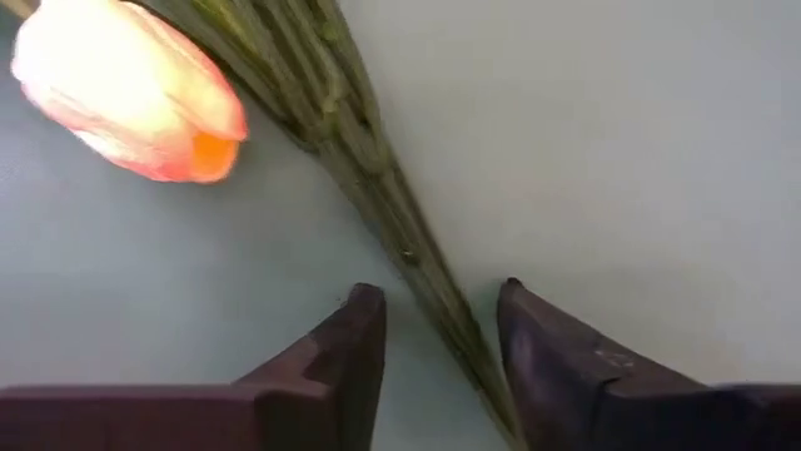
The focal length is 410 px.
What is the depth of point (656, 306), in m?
0.115
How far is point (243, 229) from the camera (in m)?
0.107
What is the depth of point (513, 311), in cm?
8.9
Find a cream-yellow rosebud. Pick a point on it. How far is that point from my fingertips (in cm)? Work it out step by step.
Where the fingertips would meet: at (441, 300), depth ≈ 11.0 cm
Cream-yellow rosebud: at (125, 87), depth ≈ 7.6 cm
Ahead = object depth - fingertip depth = 7.6 - 11.0 = -3.4 cm
Right of the fingertips ≈ -6.3 cm
Down from the fingertips ≈ -4.6 cm
Straight-line distance = sqrt(ahead^2 + right^2 + down^2) = sqrt((-3.4)^2 + (-6.3)^2 + (-4.6)^2) = 8.5 cm
